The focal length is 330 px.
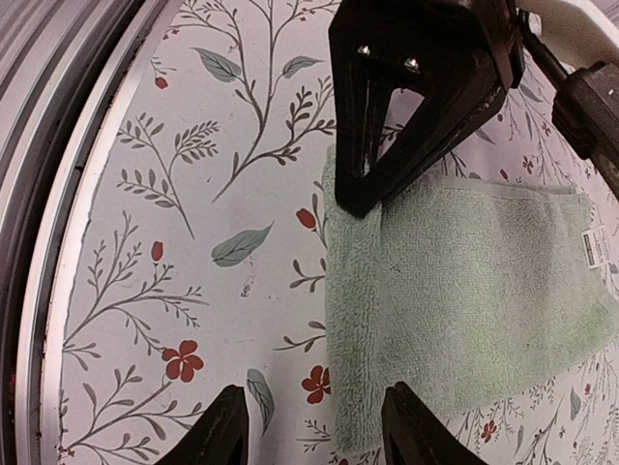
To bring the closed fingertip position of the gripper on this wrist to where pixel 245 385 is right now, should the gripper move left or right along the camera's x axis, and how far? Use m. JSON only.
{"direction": "left", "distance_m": 0.030}

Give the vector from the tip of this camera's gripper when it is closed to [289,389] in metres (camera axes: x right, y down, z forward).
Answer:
(-0.011, 0.020, 0.044)

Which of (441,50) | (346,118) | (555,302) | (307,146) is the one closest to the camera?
(441,50)

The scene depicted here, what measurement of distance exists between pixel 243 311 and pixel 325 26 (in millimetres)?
177

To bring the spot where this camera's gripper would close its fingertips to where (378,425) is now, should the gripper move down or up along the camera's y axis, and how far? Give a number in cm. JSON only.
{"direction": "down", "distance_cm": 4.4}

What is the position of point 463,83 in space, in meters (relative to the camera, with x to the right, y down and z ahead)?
(0.049, -0.046, 0.090)

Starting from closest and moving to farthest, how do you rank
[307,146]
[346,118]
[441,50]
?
[441,50]
[346,118]
[307,146]

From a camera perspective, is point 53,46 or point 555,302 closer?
point 53,46

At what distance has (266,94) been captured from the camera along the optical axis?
0.163 m

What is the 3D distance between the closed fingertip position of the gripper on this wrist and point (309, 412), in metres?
0.054

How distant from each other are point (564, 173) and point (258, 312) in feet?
0.907

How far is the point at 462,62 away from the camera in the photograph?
0.088 m

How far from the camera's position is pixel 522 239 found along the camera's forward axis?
0.194 metres

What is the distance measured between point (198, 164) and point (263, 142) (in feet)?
0.110

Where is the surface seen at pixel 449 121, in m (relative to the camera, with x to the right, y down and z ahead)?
(0.048, -0.037, 0.103)

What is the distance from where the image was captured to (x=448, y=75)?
9.3 cm

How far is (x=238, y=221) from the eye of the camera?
0.147 m

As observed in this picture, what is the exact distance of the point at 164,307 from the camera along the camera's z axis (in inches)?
5.13

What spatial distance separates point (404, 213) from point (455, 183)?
0.146ft

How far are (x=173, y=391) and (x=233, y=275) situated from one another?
5.9cm

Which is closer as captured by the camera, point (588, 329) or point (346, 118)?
point (346, 118)

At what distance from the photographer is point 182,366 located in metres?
0.127

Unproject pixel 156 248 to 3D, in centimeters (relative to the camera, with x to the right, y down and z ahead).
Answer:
(-6.8, 0.8, 13.4)

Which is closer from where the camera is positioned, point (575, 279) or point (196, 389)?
point (196, 389)

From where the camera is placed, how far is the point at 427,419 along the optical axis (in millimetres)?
68

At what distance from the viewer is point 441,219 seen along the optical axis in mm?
177

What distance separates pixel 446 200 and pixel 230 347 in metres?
0.141
